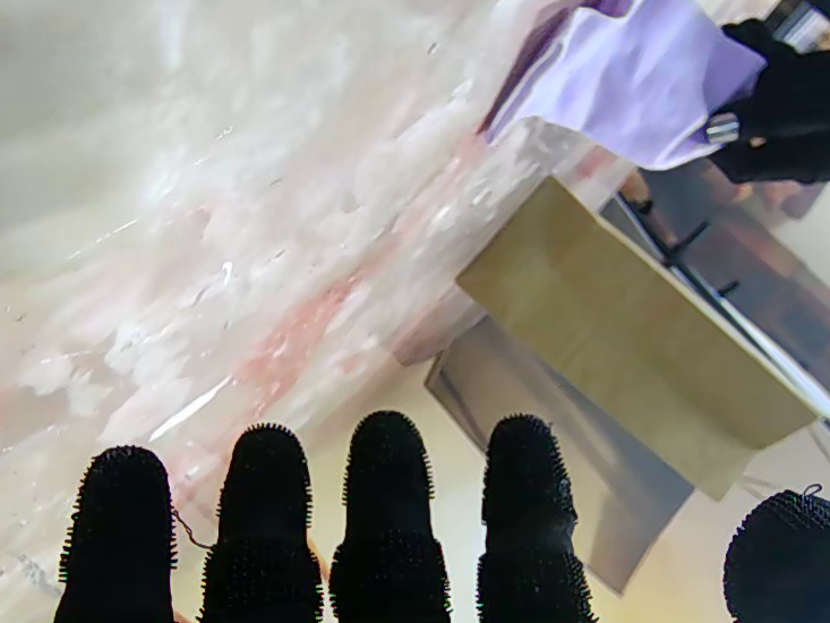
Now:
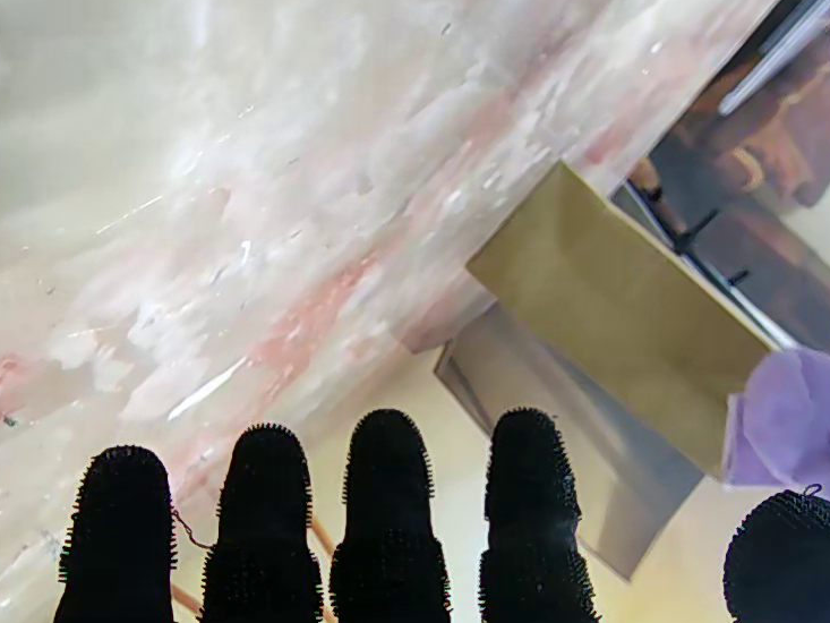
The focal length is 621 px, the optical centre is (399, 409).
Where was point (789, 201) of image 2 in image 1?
[778, 213]
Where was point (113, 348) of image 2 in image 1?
[90, 372]
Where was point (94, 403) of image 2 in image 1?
[71, 427]
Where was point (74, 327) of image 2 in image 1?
[47, 353]
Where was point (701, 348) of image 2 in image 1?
[692, 363]
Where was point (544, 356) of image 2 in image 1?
[535, 368]
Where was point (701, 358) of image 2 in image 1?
[692, 373]
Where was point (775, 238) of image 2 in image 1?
[764, 250]
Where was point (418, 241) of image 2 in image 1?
[407, 257]
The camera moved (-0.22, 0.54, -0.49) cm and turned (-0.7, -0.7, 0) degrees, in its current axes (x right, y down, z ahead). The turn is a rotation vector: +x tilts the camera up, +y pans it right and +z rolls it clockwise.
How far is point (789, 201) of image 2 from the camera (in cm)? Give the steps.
Same point in image 1: (778, 213)
Lens distortion: small
Without the rotation = (778, 213) rotated by (0.7, 0.7, 0) degrees = (790, 203)
Disparity in y = 203 - 201 = 2 px, too small to triangulate
Depth ~ 158.0 cm
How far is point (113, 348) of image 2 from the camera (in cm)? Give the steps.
Same point in image 1: (90, 372)
Lens distortion: small
Without the rotation = (90, 372) rotated by (0.7, 0.7, 0) degrees = (99, 365)
Disparity in y = 365 - 348 = 17 px
Pixels from centre = 365 - 409 = -44 px
Depth = (focal length * move down - pixels from centre * move ahead) / disparity = (621 * 0.54 - (-44) * (-0.49)) / 17 = (335.34 - 21.56) / 17 = 313.78 / 17 = 18.5 cm
